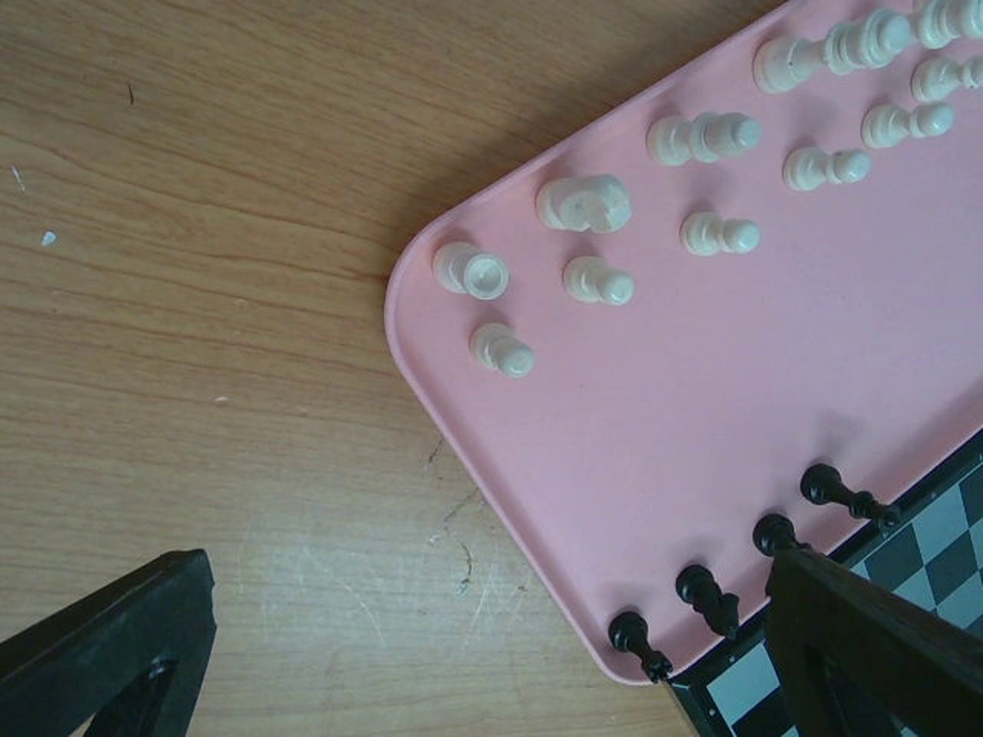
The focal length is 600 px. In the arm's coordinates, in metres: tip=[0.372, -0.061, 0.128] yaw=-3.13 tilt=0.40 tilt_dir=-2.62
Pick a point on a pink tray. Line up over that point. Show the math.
Pink tray: at (670, 415)
Spot straight below the gripper: (370, 399)
Error right in the picture ≈ 0.117 m
Error up in the picture ≈ -0.018 m
Picture right, in the arm's axes = (cos(yaw), sin(yaw)) = (cos(-3.13), sin(-3.13)) = (-1.000, -0.012)
Picture up, in the arm's axes = (-sin(yaw), cos(yaw)) = (0.012, -1.000)
Move = error right · picture right + error up · picture up = 0.117 · (-1.000, -0.012) + (-0.018) · (0.012, -1.000) = (-0.117, 0.017) m
New position = tip + move = (0.372, -0.061) + (-0.117, 0.017) = (0.255, -0.044) m
Distance to move = √((-0.117)² + 0.017²) = 0.118 m
Lined up already (within 0.02 m)? 0.118 ≥ 0.02, so no
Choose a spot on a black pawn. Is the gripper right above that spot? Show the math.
Black pawn: at (630, 628)
Spot straight below the gripper: (370, 399)
Error right in the picture ≈ 0.102 m
Error up in the picture ≈ -0.109 m
Picture right, in the arm's axes = (cos(yaw), sin(yaw)) = (cos(-3.13), sin(-3.13)) = (-1.000, -0.012)
Picture up, in the arm's axes = (-sin(yaw), cos(yaw)) = (0.012, -1.000)
Move = error right · picture right + error up · picture up = 0.102 · (-1.000, -0.012) + (-0.109) · (0.012, -1.000) = (-0.103, 0.108) m
New position = tip + move = (0.372, -0.061) + (-0.103, 0.108) = (0.269, 0.047) m
Distance to move = √((-0.103)² + 0.108²) = 0.149 m
Lined up (within 0.02 m)? 0.149 ≥ 0.02, so no
